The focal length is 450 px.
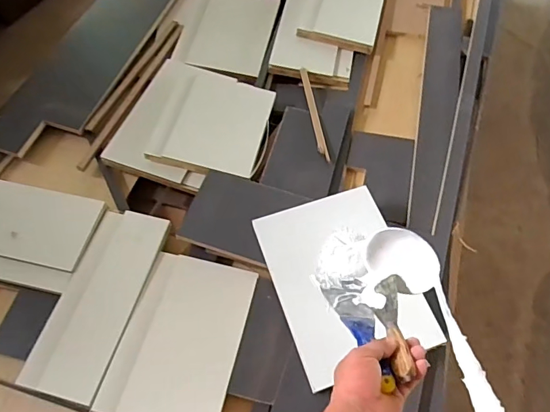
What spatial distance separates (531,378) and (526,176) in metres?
0.743

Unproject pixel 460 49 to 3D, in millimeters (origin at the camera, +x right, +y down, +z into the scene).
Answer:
(530, -448, 1273)

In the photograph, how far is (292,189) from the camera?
104.5 cm

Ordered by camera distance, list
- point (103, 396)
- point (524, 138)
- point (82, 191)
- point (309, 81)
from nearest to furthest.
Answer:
1. point (103, 396)
2. point (82, 191)
3. point (309, 81)
4. point (524, 138)

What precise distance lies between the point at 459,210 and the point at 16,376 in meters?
0.962

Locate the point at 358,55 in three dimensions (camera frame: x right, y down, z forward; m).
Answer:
(0.246, -0.442, 1.310)

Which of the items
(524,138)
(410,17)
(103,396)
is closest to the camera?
(103,396)

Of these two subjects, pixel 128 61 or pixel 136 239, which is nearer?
pixel 136 239

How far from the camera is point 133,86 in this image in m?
1.275

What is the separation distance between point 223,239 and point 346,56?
676 millimetres

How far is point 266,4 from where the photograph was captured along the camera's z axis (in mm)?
1440

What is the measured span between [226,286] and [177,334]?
0.135 metres

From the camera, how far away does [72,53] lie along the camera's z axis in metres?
1.444

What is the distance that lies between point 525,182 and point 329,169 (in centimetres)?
99.4

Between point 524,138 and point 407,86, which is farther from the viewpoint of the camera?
point 524,138

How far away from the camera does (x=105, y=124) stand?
1.175 m

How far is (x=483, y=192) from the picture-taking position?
168.9 centimetres

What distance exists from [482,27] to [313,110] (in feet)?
1.969

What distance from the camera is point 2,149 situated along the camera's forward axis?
3.704 ft

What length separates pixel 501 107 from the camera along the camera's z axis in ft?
5.855

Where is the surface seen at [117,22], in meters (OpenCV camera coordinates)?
(-0.523, -0.609, 1.475)

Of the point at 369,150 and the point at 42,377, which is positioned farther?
the point at 369,150

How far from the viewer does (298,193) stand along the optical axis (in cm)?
104.1
